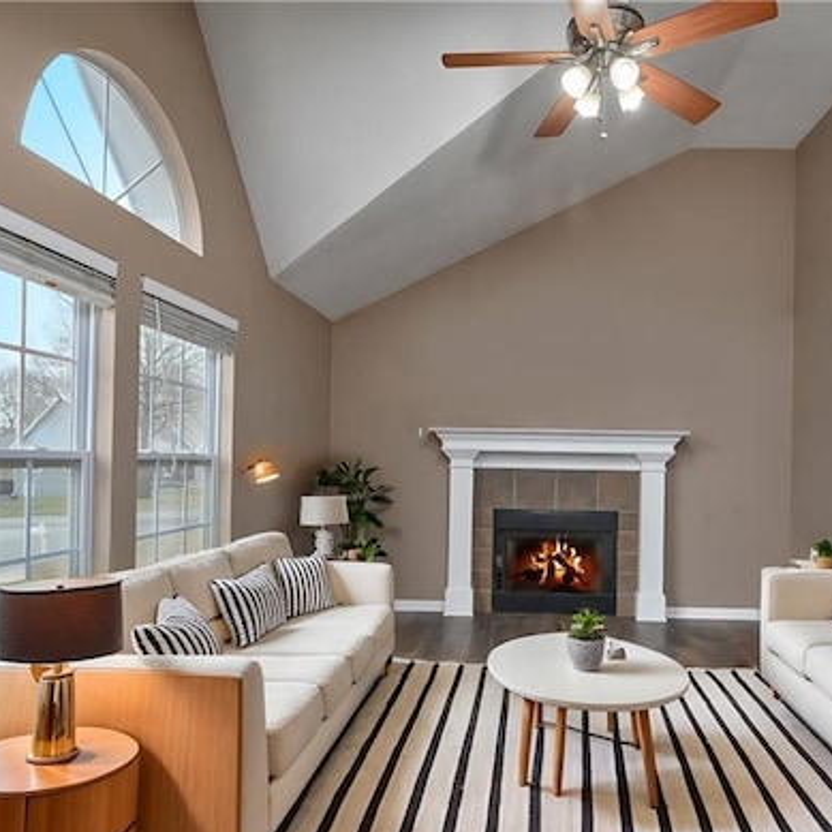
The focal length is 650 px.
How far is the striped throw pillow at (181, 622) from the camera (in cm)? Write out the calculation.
Endpoints: (131, 637), (217, 637)
Actual size ≈ 31.3 cm
Size in the image = 217 − 131 = 86 px
Distance = focal length × actual size / size in the image = 650 × 31.3 / 86 = 236.6 cm
